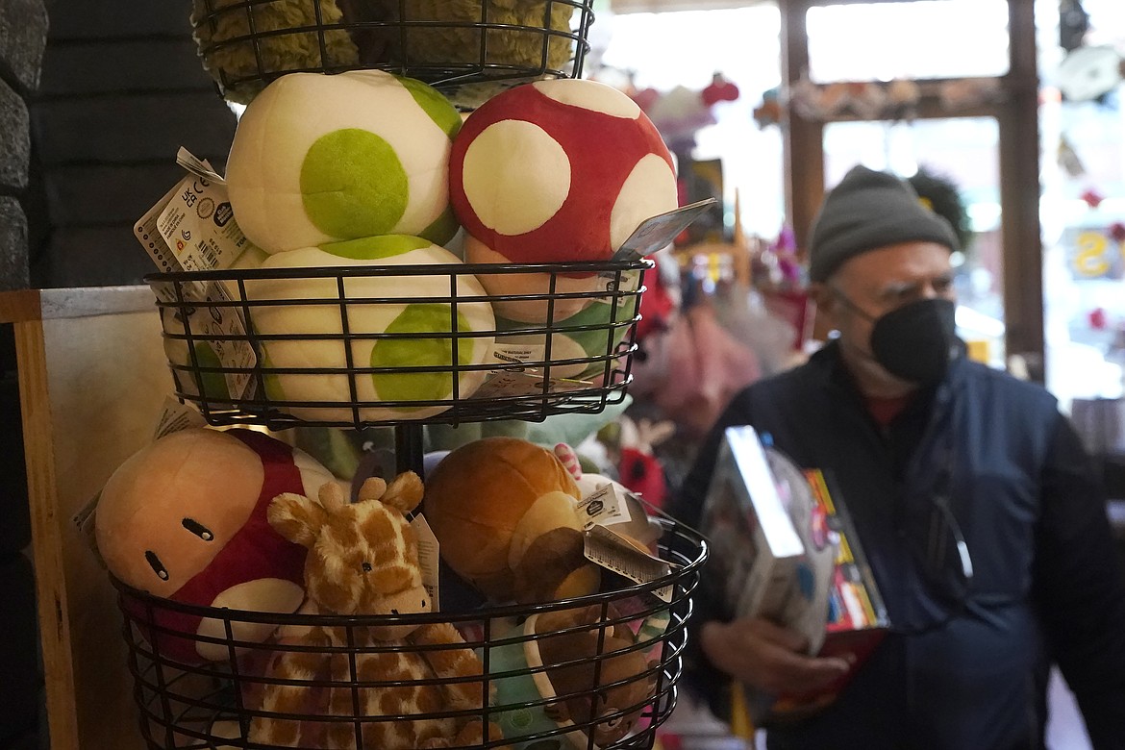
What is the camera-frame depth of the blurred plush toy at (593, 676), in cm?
50.6
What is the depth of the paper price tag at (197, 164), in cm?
51.7
